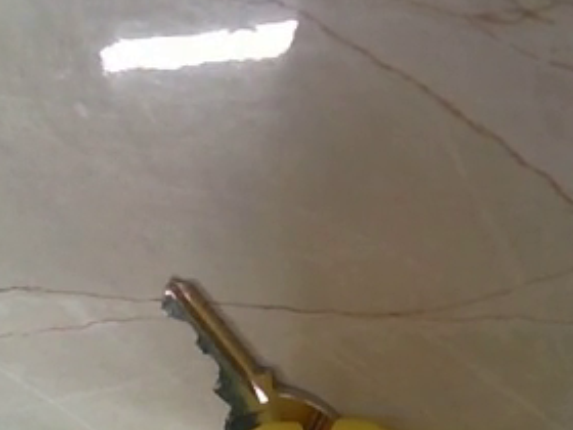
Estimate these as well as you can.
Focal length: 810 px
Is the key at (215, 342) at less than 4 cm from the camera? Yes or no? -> No
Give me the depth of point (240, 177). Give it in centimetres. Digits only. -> 7.3
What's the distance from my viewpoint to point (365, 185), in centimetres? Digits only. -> 6.9
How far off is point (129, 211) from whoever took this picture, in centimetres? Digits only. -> 7.9
